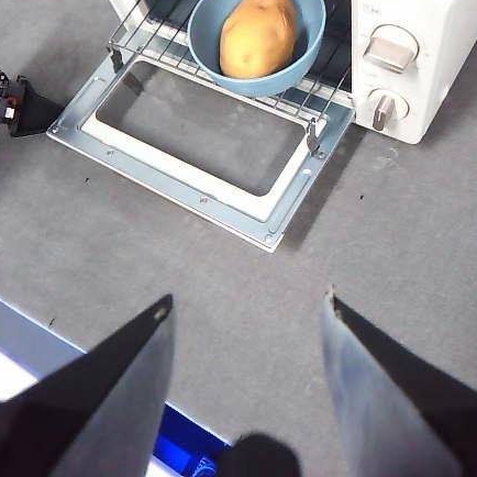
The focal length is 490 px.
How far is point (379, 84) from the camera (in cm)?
41.3
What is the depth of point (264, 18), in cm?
41.5
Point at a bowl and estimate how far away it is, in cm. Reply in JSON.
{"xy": [209, 51], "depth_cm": 45.9}
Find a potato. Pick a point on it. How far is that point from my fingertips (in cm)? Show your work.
Where the fingertips would meet: pixel (249, 307), depth ~ 13.4 cm
Potato: pixel (257, 32), depth ~ 41.3 cm
Ahead = object depth - fingertip depth = 41.3 - 13.4 = 27.9 cm
Right of the fingertips ~ 0.7 cm
Down from the fingertips ~ -17.5 cm
Straight-line distance = sqrt(ahead**2 + right**2 + down**2) = sqrt(27.9**2 + 0.7**2 + (-17.5)**2) = 32.9 cm
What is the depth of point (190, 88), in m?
0.588
